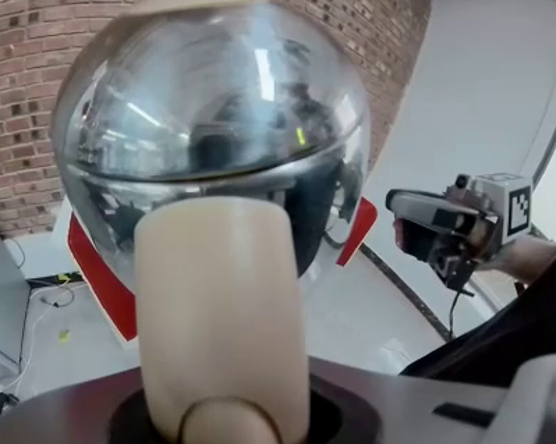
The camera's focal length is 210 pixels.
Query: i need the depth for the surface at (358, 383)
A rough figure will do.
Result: About 3 in.
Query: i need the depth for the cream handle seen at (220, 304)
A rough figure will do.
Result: About 2 in.
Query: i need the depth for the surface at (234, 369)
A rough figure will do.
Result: About 2 in.
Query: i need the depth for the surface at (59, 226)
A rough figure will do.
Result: About 13 in.
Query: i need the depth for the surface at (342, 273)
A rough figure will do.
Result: About 63 in.
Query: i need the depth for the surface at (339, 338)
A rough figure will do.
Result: About 45 in.
